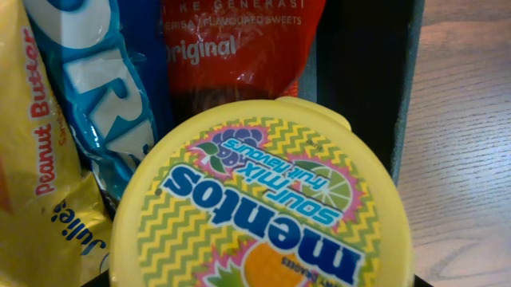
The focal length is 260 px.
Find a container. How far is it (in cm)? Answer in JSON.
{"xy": [279, 216], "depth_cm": 5.9}
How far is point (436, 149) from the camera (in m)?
0.194
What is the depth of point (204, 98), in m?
0.098
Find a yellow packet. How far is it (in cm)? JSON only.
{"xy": [56, 223], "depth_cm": 7.6}
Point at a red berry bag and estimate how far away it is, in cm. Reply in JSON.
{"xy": [240, 40], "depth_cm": 9.8}
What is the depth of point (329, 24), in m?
0.127
